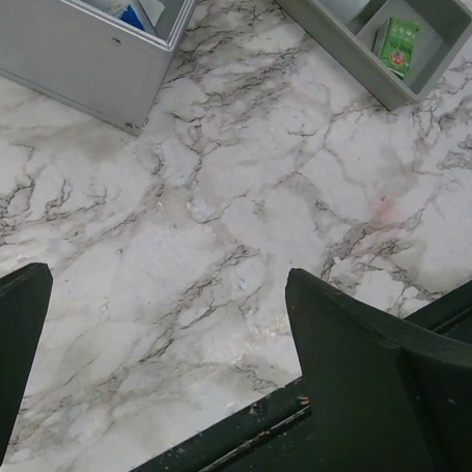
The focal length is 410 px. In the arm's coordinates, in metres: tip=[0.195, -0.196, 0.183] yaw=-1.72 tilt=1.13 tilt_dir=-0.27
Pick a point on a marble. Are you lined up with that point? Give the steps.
Marble: at (267, 166)
Going straight down, the gripper lands at: (116, 305)
Gap right in the picture: about 0.128 m
Gap up in the picture: about 0.122 m
Picture right, in the arm's axes = (cos(yaw), sin(yaw)) = (cos(-1.72), sin(-1.72)) = (-0.149, -0.989)
Picture up, in the arm's axes = (-sin(yaw), cos(yaw)) = (0.989, -0.149)
Move = gap right * picture right + gap up * picture up = 0.128 * (-0.149, -0.989) + 0.122 * (0.989, -0.149) = (0.102, -0.145) m
New position = tip + move = (0.195, -0.196) + (0.102, -0.145) = (0.297, -0.341) m
Distance to move = sqrt(0.102^2 + (-0.145)^2) = 0.177 m
Lined up (within 0.02 m)? 0.177 >= 0.02, so no
